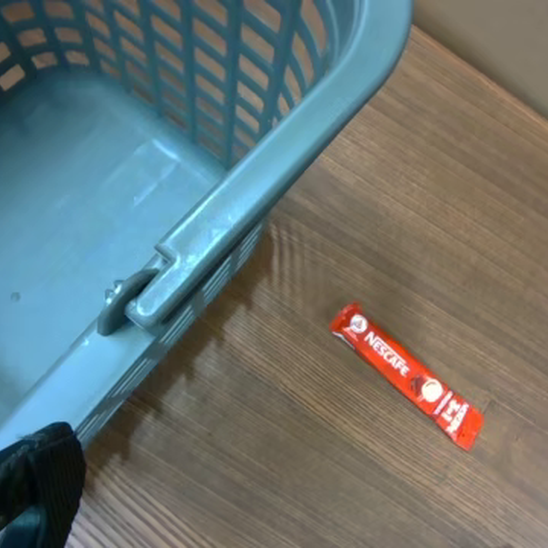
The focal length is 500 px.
(1) How far must you still advance to be level with the basket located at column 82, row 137? Use centimeters. Leave out the unit.
Solution: 35.3
(2) how far from the slim red foil snack stick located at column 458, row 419 are the gripper tips right now
Use centimeters. Leave out the unit.
Solution: 35.5
(3) Lateral shift needed to align the end effector with the basket? Use centimeters. Leave out the unit. Count right as positive.
Solution: -20.9
